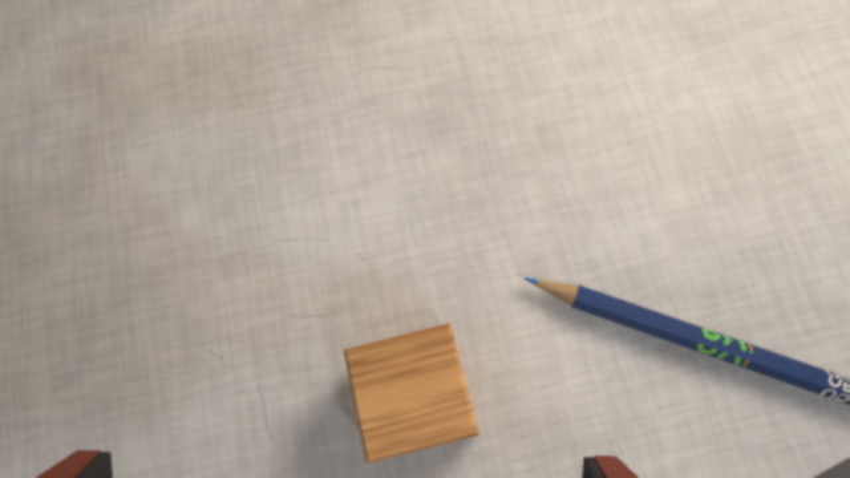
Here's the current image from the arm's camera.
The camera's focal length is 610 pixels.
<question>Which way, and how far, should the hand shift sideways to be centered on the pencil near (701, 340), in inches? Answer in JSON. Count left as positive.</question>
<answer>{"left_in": -4.4}</answer>
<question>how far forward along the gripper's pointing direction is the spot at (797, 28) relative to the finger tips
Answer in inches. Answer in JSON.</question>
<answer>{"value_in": 5.9}</answer>
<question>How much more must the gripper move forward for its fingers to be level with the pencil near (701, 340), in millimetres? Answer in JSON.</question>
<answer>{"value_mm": 88}</answer>
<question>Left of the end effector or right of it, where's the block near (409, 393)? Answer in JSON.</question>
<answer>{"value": "right"}</answer>
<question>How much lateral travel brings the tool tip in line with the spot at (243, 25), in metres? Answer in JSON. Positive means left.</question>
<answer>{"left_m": 0.061}</answer>
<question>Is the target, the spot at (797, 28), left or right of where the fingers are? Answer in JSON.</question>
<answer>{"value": "right"}</answer>
